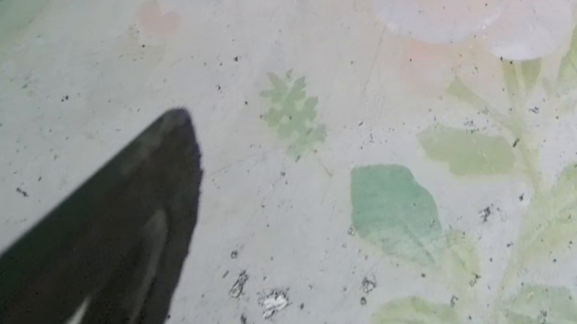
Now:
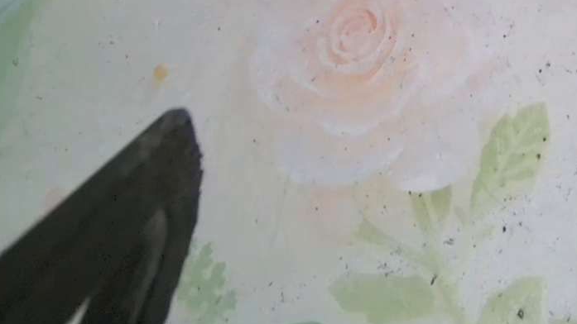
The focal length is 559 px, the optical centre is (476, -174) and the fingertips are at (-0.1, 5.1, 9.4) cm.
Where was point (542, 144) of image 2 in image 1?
out of view
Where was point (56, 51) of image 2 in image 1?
out of view
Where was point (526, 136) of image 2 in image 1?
out of view
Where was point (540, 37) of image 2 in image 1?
out of view
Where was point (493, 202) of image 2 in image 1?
out of view
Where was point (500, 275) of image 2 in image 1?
out of view
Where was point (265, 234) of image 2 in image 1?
[359, 76]
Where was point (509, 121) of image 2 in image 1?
out of view
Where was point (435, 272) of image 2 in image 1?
[517, 136]
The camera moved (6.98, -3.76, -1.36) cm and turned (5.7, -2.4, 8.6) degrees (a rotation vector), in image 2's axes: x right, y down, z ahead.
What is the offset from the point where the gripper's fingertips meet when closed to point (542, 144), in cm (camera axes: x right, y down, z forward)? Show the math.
Match in image 1: out of view, so can't triangulate
Depth ≈ 27.2 cm
Right of the camera ≈ 3.2 cm
Down from the camera ≈ 14.5 cm
From the fingertips = (right, down, depth) - fingertips = (3.2, 14.5, 27.2) - (-0.1, 5.1, 9.4) = (3.3, 9.4, 17.8) cm
Between the fingers? no
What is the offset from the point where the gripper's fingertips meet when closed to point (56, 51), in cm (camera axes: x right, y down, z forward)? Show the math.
Match in image 1: out of view, so can't triangulate
Depth ≈ 24.9 cm
Right of the camera ≈ -18.7 cm
Down from the camera ≈ 9.4 cm
From the fingertips = (right, down, depth) - fingertips = (-18.7, 9.4, 24.9) - (-0.1, 5.1, 9.4) = (-18.6, 4.3, 15.5) cm
Between the fingers? no
